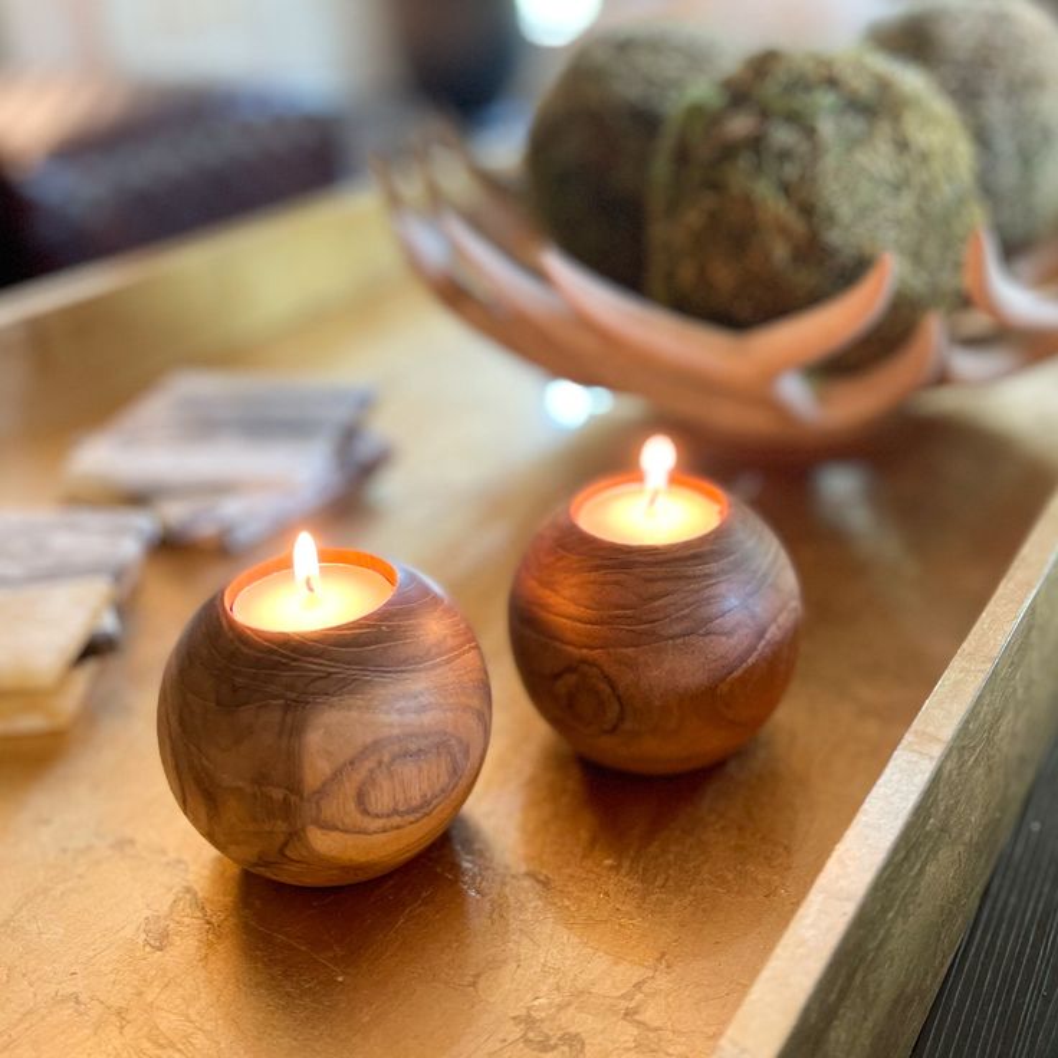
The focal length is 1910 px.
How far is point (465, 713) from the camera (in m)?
0.457
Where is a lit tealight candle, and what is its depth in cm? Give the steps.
Location: (311, 592)
Edge pixels: (232, 607), (390, 580)
Size in the image = √((390 - 232)² + (607 - 580)²) = 160 px
Actual size ≈ 3.9 cm
Distance from the camera = focal length × actual size / size in the image = 1910 × 3.9 / 160 = 46.6 cm
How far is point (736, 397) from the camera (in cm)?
63.1
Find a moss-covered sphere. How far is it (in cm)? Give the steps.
Location: (812, 193)
Edge pixels: (651, 222), (973, 161)
Size in the image = √((973 - 651)² + (222 - 161)²) = 328 px
Actual size ≈ 10.5 cm
Distance from the camera = focal length × actual size / size in the image = 1910 × 10.5 / 328 = 61.1 cm
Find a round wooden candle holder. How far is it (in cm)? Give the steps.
Location: (325, 732)
Edge pixels: (167, 775), (486, 686)
Size in the image = √((486 - 167)² + (775 - 686)²) = 331 px
Actual size ≈ 7.7 cm
Distance from the camera = focal length × actual size / size in the image = 1910 × 7.7 / 331 = 44.4 cm
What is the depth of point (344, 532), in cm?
65.8
